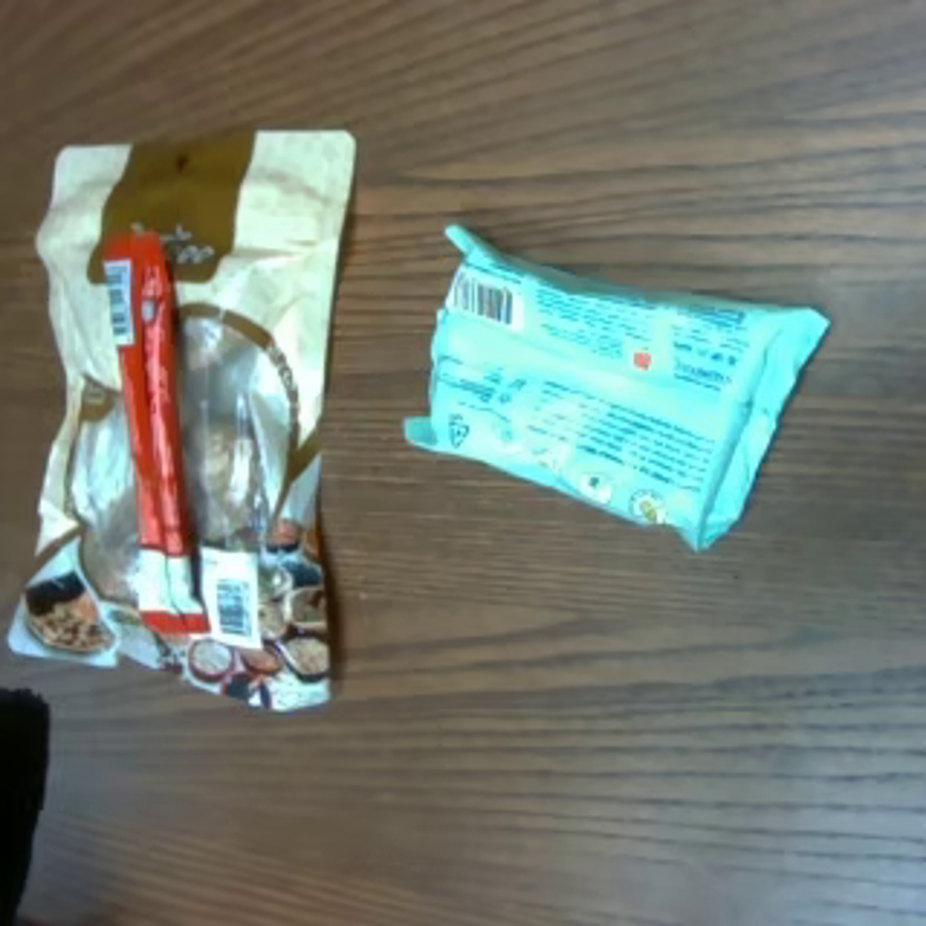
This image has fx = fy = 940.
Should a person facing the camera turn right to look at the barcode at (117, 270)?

yes

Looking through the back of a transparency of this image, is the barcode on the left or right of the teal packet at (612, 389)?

right

